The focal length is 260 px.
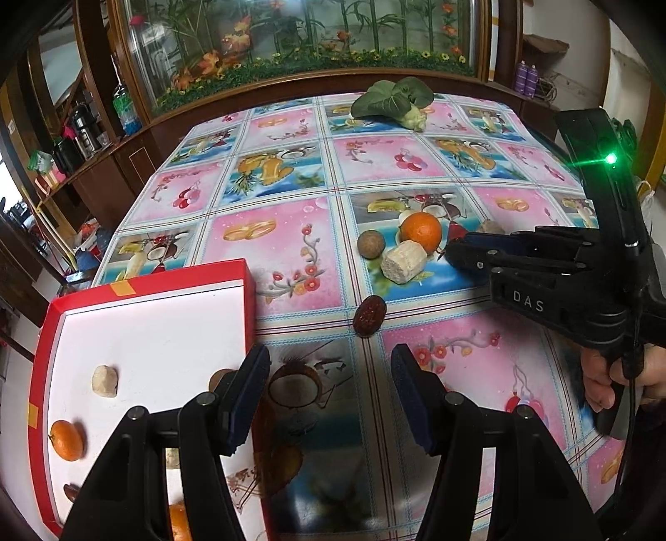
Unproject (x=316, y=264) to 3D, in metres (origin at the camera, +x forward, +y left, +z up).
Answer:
(0.204, 0.011, 0.014)

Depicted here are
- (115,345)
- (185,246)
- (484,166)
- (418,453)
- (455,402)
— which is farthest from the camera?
(484,166)

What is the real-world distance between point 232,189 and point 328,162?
12.3 centimetres

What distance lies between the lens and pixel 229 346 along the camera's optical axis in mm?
160

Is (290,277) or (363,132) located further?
(363,132)

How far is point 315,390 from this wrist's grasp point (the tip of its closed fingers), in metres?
0.036

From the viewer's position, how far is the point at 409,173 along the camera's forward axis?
26.9 cm

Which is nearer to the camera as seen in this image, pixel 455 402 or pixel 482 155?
pixel 455 402

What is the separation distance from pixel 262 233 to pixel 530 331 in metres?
0.244

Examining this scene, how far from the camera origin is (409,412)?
3.28 inches

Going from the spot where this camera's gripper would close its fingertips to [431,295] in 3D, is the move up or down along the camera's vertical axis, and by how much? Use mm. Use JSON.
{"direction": "up", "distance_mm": 25}

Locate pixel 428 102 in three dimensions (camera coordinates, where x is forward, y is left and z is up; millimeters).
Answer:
(350, -174, 317)

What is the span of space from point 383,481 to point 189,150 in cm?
53.7

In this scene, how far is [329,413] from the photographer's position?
0.449 feet

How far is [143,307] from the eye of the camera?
181mm

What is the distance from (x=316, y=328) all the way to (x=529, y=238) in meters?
0.172

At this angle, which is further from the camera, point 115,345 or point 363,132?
point 363,132

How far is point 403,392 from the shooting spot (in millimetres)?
94

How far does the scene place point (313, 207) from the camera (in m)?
0.245

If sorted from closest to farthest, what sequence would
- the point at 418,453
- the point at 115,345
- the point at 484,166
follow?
the point at 418,453, the point at 115,345, the point at 484,166

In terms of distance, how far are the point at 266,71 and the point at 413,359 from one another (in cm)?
133.0

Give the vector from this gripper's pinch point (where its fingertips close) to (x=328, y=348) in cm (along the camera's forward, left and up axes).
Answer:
(3.1, 0.1, -0.9)

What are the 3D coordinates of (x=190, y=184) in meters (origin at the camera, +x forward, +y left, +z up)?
(0.307, 0.198, 0.138)

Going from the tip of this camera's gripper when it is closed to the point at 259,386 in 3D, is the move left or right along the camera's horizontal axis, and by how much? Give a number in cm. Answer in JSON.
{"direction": "left", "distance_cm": 2.9}

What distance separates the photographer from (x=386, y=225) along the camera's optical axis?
0.730 feet

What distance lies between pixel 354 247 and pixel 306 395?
0.123 m

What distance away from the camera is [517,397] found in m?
0.124
